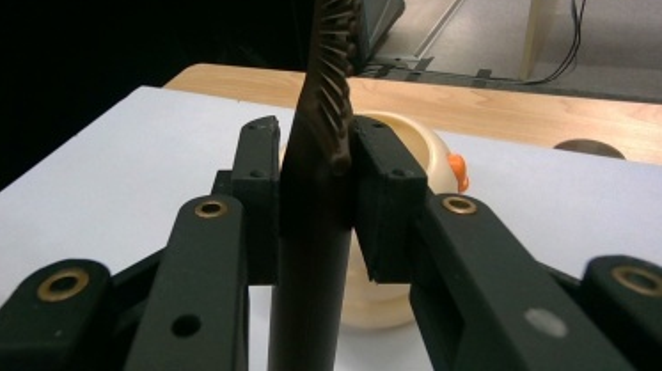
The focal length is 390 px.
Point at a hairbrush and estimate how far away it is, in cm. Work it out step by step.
Pixel: (318, 165)
Endpoints: (285, 155), (350, 160)
Span in the image = √((350 - 285)² + (160 - 155)²) = 65 px
Actual span ≈ 1.6 cm
Depth = focal length × actual span / span in the image = 390 × 1.6 / 65 = 9.6 cm
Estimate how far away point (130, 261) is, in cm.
32.2
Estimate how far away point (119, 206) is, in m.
0.381
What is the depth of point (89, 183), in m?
0.424
